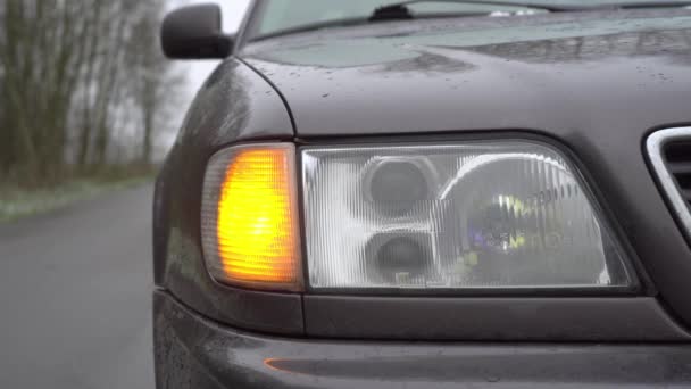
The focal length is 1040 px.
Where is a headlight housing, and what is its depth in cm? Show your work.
Location: (454, 220)
Edges: (304, 208), (610, 231)
Span in pixels = sqrt((610 - 304)^2 + (231 - 208)^2) = 307 px
Actual span: about 36.7 cm
Distance from the camera = focal length * actual span / span in pixels = 1040 * 36.7 / 307 = 124.3 cm
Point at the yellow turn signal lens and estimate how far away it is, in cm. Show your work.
Location: (252, 217)
Edges: (248, 146), (257, 287)
Span in pixels = sqrt((257 - 248)^2 + (287 - 146)^2) = 141 px
Actual span: about 17.2 cm
Distance from the camera = focal length * actual span / span in pixels = 1040 * 17.2 / 141 = 126.9 cm
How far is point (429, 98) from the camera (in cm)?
125.4
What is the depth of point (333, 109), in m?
1.257
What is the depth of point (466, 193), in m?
1.238
